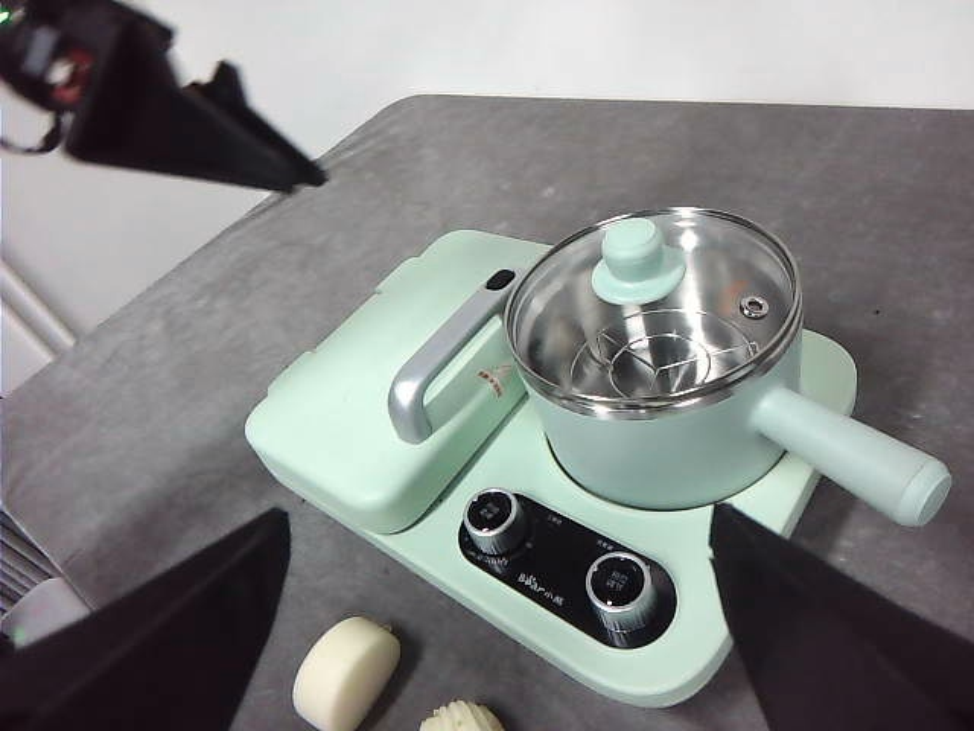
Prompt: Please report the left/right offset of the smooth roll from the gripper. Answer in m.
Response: 0.086 meters to the left

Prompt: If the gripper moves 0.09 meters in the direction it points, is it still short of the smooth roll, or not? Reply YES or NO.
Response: YES

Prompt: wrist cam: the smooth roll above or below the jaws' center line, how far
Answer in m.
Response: 0.228 meters down

